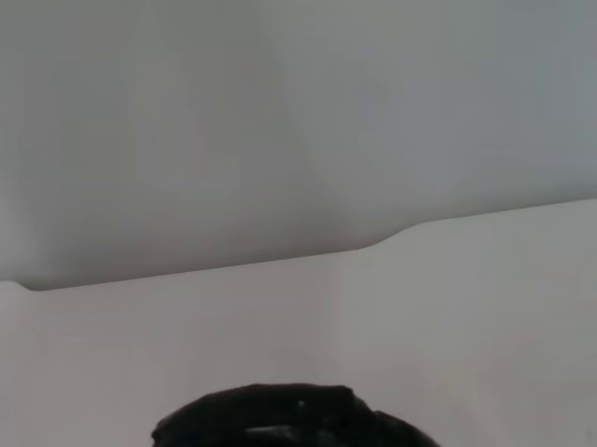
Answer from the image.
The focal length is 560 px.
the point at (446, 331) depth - 37 cm
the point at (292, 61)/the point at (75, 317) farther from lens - the point at (75, 317)
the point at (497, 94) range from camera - 40 cm
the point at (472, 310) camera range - 38 cm
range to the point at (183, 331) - 43 cm
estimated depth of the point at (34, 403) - 40 cm
